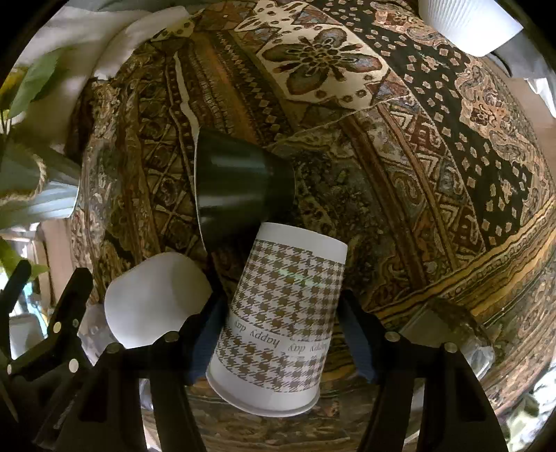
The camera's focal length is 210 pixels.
what is distance of the dark green cup @ column 236, row 188 to the camera
Reply in plain English. Roughly 3.8 inches.
what is distance of the white cup @ column 153, row 299 to the camera
Reply in plain English. Roughly 4.1 inches.
what is distance of pixel column 370, row 281 to the camera
Reply in plain English. Roughly 5.3 inches.
what is distance of the patterned cloth @ column 434, row 167 to the camera
Reply in plain English. Roughly 4.8 inches.
what is distance of the houndstooth paper cup @ column 281, row 320 to the camera
Reply in plain English. Roughly 3.5 inches.
what is distance of pixel column 408, row 157 to the camera
Reply in plain English. Roughly 5.0 inches.
How far off is pixel column 386, row 177 from whoever took this picture? Reply in plain English. Estimated at 5.2 inches.
Depth to pixel column 357, row 218, please. Reply in plain English. Its depth is about 5.3 inches.
